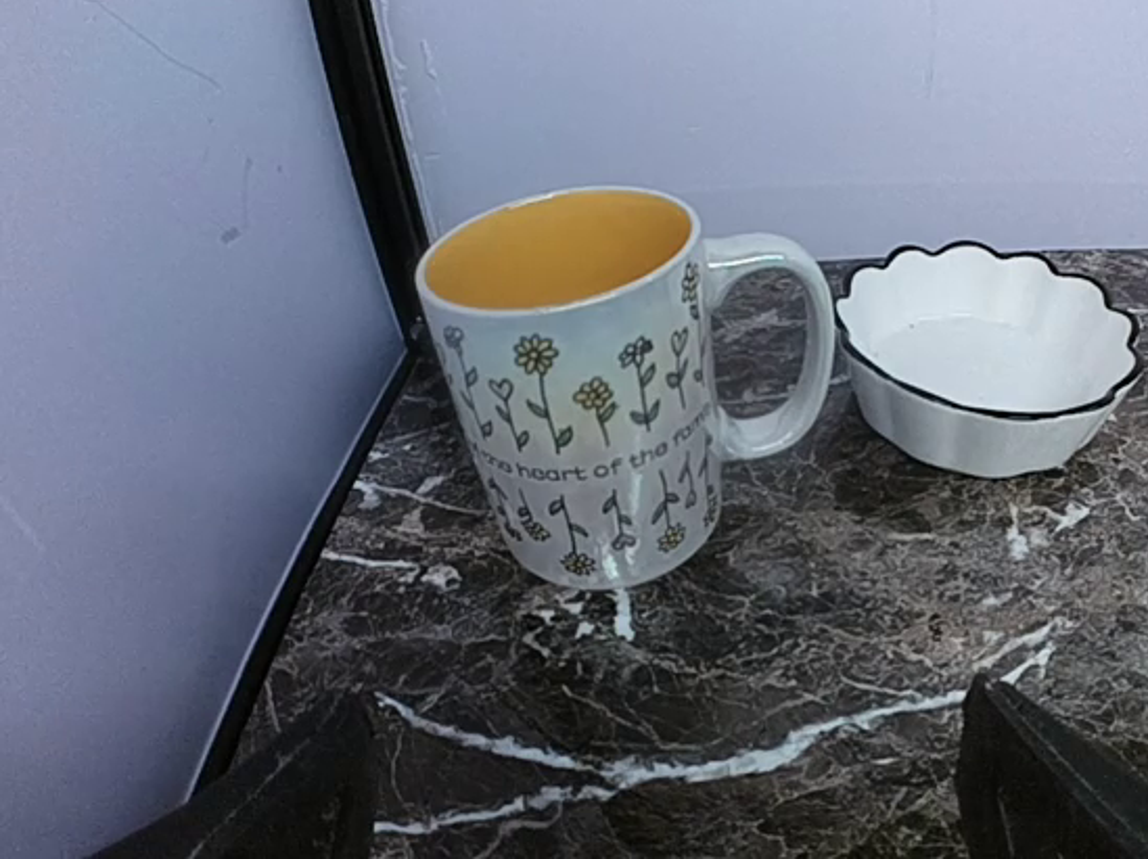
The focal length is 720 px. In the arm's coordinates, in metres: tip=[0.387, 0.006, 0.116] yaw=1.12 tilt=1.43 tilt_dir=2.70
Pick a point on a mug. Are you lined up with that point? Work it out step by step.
Mug: at (592, 460)
Spot straight below the gripper: below the image
Error right in the image ≈ -0.025 m
Error up in the image ≈ 0.110 m
Image right, in the arm's axes = (cos(yaw), sin(yaw)) = (cos(1.12), sin(1.12)) = (0.436, 0.900)
Image up, in the arm's axes = (-sin(yaw), cos(yaw)) = (-0.900, 0.436)
Move = error right × image right + error up × image up = -0.025 × (0.436, 0.900) + 0.110 × (-0.900, 0.436) = (-0.110, 0.025) m
Goal = tip + move = (0.387, 0.006) + (-0.110, 0.025) = (0.277, 0.031) m
Distance to move = √((-0.110)² + 0.025²) = 0.113 m
Lined up (within 0.02 m)? 0.113 ≥ 0.02, so no
